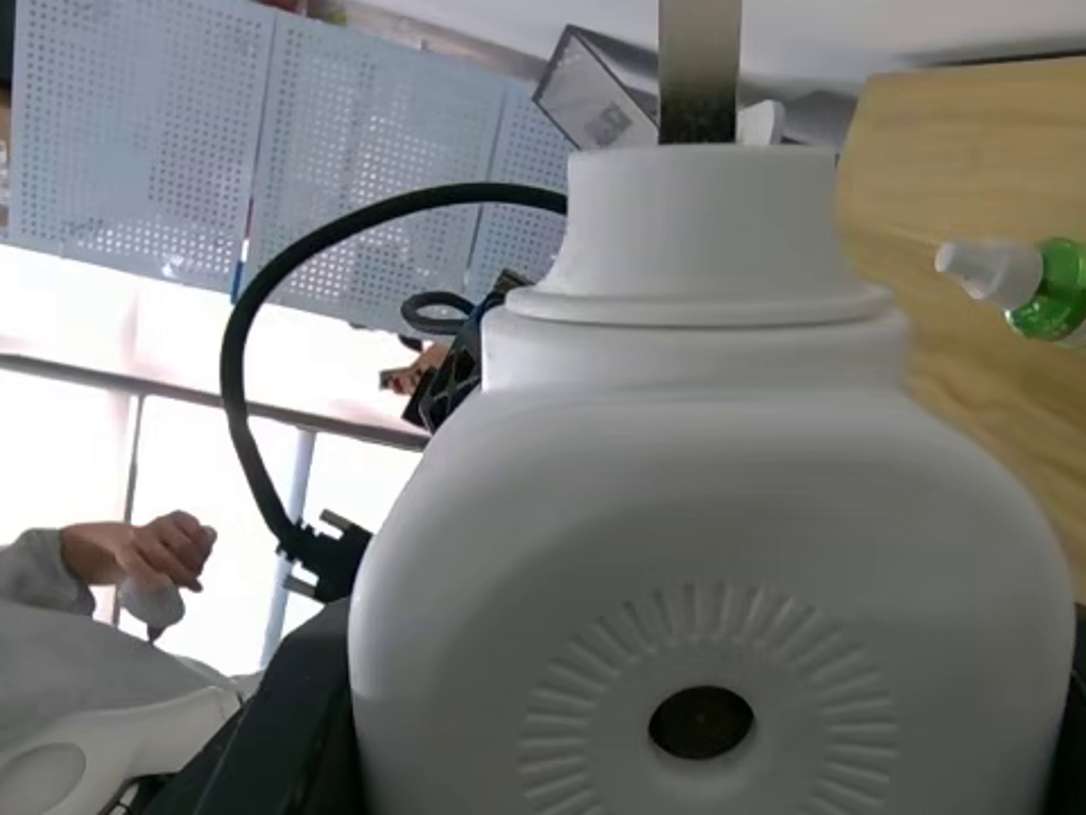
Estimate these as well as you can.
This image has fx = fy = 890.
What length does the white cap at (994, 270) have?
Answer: Approximately 4 cm
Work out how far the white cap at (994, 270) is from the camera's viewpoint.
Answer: Approximately 39 cm
